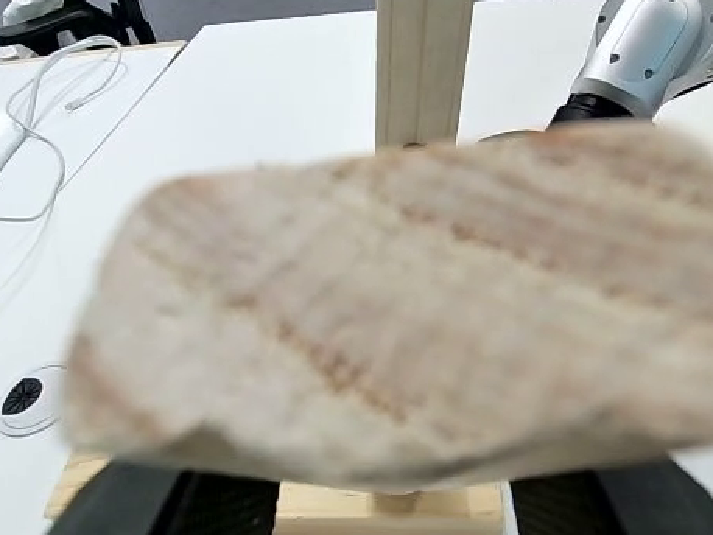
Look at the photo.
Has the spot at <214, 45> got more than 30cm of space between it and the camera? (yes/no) yes
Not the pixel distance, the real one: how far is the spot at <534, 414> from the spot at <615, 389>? Just about 0.8cm.
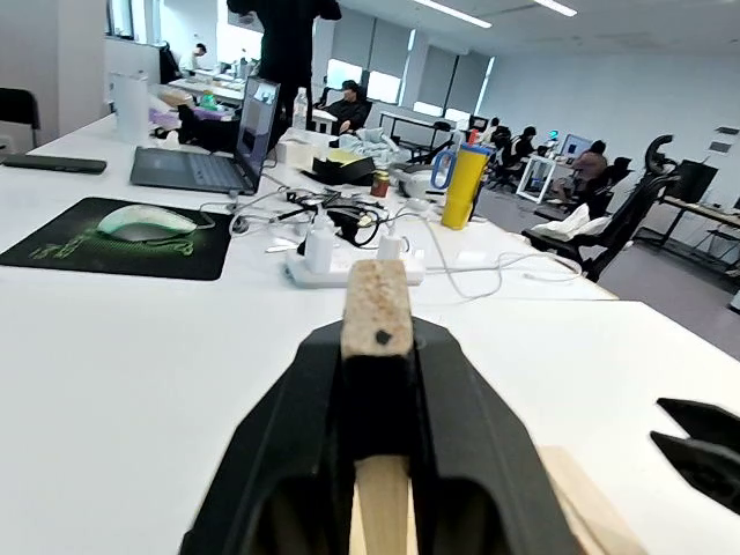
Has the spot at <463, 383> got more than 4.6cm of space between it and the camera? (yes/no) yes
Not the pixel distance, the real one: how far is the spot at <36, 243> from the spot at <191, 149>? Just about 74.8cm.
